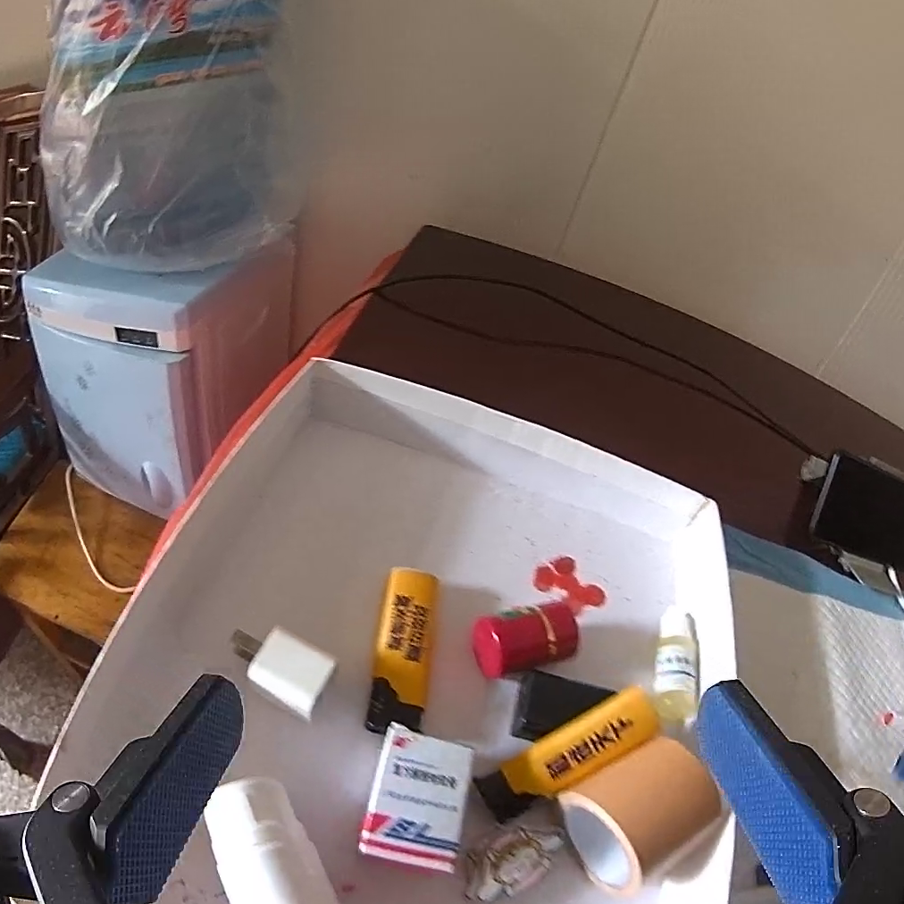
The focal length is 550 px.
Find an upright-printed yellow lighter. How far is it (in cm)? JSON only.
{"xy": [405, 640], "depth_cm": 22.8}
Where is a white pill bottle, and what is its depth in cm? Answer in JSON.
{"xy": [270, 862], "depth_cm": 14.3}
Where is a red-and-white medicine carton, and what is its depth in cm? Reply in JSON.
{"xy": [418, 797], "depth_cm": 17.1}
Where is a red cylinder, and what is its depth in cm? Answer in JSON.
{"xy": [526, 637], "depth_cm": 22.8}
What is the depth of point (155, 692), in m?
0.194
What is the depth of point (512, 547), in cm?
29.2
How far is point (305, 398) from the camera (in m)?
0.295
